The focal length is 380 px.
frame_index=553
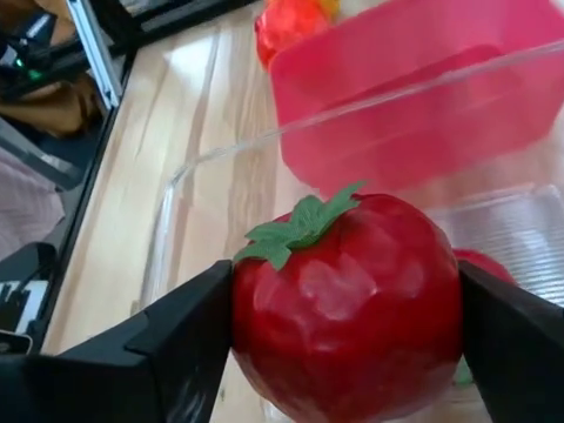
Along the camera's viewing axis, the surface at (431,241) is nine centimetres out.
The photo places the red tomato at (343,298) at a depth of eight centimetres.
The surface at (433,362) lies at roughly nine centimetres from the camera.
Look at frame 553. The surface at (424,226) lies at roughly nine centimetres from the camera.
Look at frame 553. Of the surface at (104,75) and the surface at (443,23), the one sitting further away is the surface at (104,75).
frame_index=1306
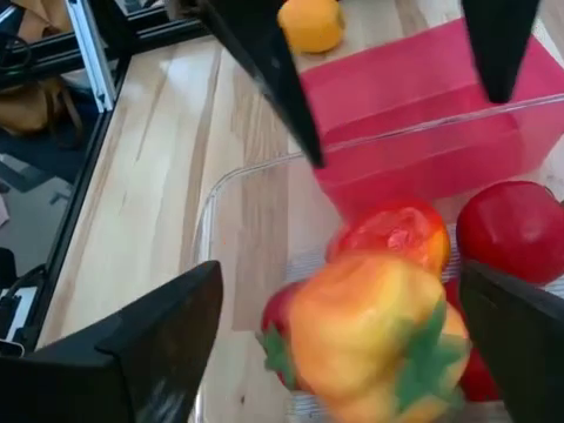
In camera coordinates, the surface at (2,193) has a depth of two hundred six centimetres.
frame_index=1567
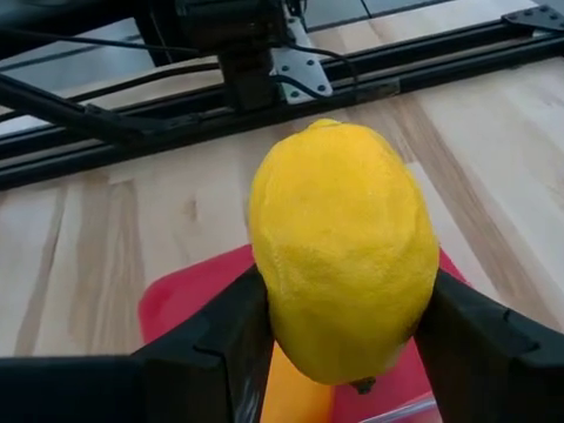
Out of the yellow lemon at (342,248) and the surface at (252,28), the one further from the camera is the surface at (252,28).
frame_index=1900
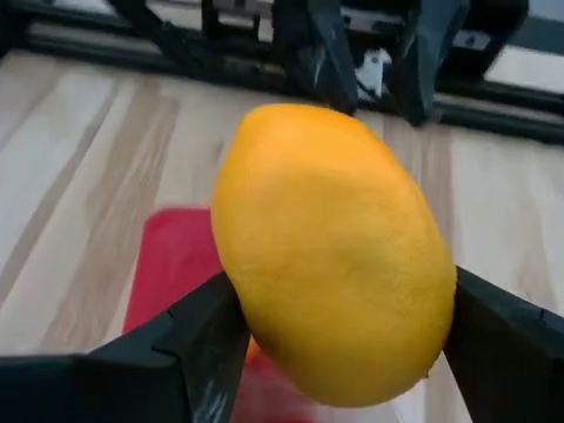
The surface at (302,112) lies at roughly nine centimetres from the camera.
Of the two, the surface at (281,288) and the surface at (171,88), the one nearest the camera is the surface at (281,288).
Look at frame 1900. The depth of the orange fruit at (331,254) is eight centimetres.
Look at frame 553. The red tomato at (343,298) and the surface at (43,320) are thirty-eight centimetres apart.
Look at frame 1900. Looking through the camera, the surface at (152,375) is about five centimetres away.
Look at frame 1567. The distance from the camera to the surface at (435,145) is thirty-seven centimetres.
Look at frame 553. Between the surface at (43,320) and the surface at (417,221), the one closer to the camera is the surface at (417,221).
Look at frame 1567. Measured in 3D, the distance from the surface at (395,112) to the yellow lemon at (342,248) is thirty-seven centimetres.
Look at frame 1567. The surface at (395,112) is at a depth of forty-one centimetres.
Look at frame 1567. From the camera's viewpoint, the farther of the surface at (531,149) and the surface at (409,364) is the surface at (531,149).
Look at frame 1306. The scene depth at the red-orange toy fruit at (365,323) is fifteen centimetres.
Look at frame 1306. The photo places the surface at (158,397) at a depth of seven centimetres.
